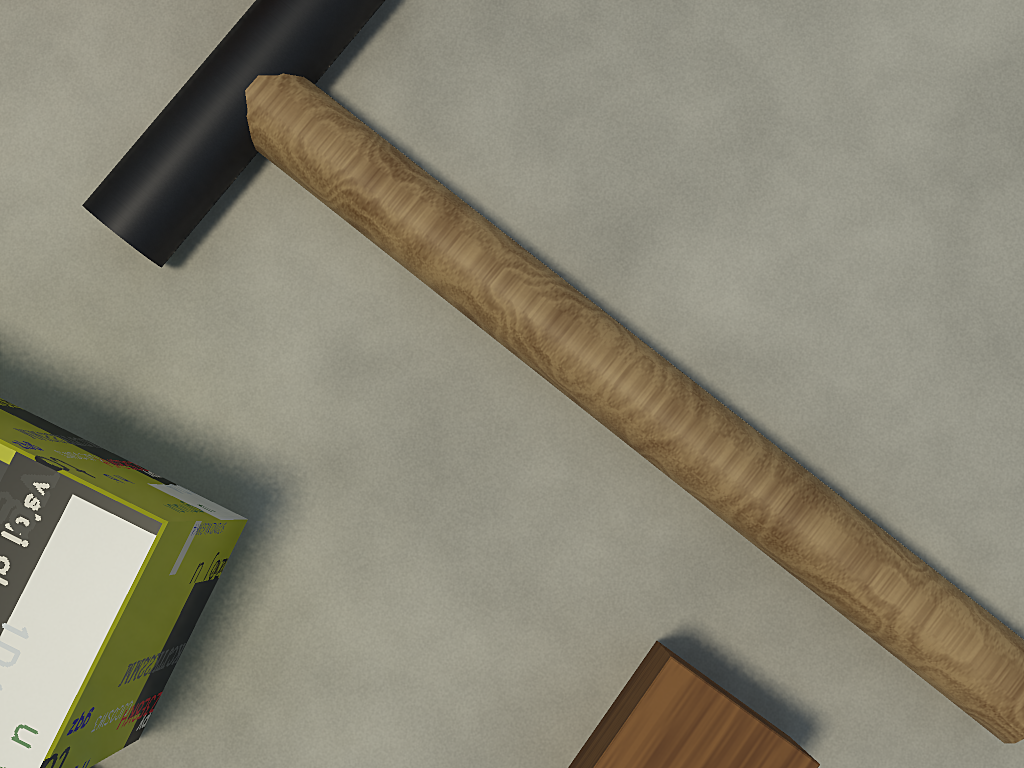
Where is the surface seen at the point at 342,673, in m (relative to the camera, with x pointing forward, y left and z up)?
(0.336, 0.047, -0.081)

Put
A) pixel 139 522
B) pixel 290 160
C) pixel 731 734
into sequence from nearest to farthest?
pixel 139 522
pixel 731 734
pixel 290 160

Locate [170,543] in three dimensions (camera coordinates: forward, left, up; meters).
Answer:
(0.277, 0.079, -0.037)

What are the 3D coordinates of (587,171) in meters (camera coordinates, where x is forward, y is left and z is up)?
(0.350, -0.022, 0.062)

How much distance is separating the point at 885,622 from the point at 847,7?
17.7 centimetres

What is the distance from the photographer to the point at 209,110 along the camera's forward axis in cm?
32.7

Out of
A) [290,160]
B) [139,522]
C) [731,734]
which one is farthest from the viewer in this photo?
[290,160]

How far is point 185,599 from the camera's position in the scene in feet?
1.030

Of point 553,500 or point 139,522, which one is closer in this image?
point 139,522

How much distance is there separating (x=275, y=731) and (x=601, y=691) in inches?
3.60

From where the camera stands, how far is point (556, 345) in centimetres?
32.0

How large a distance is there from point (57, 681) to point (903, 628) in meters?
0.206

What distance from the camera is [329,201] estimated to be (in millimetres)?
332

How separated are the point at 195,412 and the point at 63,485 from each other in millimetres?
79

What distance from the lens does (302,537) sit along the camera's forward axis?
0.341m

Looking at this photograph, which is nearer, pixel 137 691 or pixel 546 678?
pixel 137 691

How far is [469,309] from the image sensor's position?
32.7 cm

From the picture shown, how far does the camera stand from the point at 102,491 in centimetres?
26.8

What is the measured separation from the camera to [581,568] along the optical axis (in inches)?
13.30

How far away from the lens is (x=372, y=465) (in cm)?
34.2

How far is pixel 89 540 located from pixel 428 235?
117 mm

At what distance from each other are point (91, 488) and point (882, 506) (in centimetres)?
21.0
